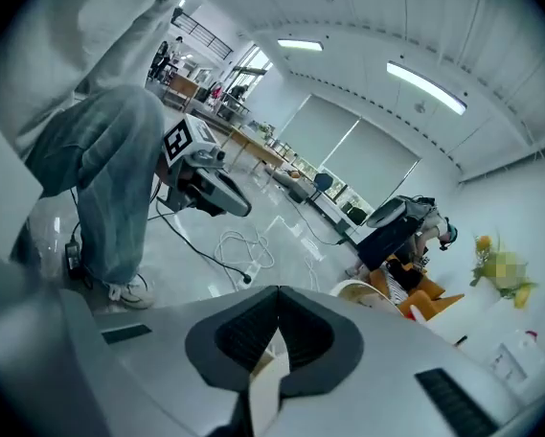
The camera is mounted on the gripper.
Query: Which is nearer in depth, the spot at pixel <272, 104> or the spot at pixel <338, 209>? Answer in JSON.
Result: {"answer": "spot at pixel <338, 209>"}
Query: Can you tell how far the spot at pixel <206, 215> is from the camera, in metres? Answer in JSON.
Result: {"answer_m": 0.85}
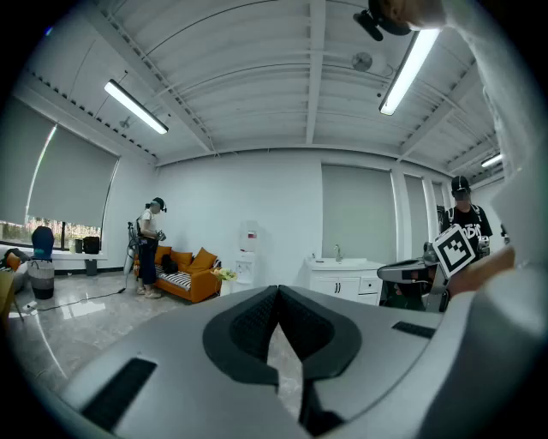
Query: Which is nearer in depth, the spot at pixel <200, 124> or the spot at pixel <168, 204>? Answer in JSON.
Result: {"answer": "spot at pixel <200, 124>"}
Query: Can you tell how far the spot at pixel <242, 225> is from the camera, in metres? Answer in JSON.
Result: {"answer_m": 1.86}
